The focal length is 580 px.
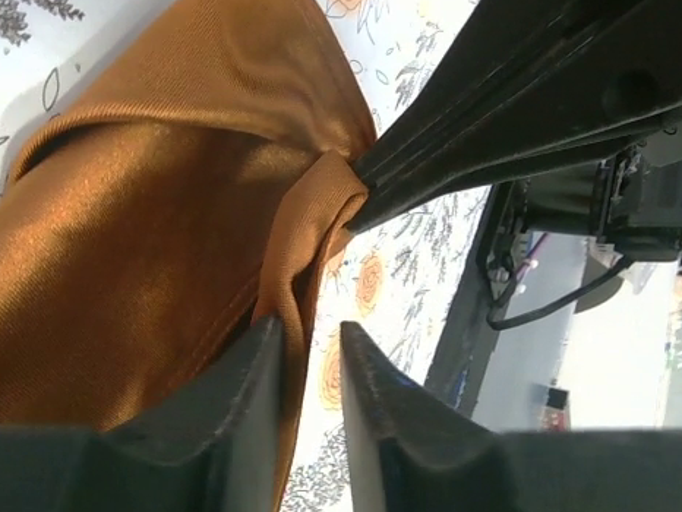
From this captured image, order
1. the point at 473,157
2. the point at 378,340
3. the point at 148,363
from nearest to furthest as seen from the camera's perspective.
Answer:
the point at 473,157 < the point at 148,363 < the point at 378,340

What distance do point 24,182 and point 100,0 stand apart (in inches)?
1.87

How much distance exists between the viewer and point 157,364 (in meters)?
0.149

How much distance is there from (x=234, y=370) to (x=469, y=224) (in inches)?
12.34

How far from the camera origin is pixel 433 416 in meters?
0.084

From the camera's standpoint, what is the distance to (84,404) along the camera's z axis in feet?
0.434

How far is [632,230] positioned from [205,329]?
0.367 meters

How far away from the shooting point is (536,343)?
697 mm

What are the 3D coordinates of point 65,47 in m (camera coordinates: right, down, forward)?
(-0.061, -0.046, 0.124)

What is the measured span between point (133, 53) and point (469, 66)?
76 mm

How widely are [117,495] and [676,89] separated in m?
0.100

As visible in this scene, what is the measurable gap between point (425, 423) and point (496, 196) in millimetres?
391

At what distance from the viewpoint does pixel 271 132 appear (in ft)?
0.530

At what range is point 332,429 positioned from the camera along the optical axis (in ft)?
0.852

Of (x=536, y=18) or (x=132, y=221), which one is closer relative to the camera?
(x=536, y=18)

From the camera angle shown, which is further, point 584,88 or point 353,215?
point 353,215

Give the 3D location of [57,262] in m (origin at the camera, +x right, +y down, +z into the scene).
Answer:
(-0.060, 0.001, 0.118)

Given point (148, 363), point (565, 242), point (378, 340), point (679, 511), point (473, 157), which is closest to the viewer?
point (679, 511)

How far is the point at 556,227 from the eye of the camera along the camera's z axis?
1.554 ft

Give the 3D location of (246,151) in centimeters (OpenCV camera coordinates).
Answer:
(-2.7, -3.0, 16.2)

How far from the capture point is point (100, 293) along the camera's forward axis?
0.431ft

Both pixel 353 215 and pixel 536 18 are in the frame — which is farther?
pixel 353 215

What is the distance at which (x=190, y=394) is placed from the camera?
9.1cm
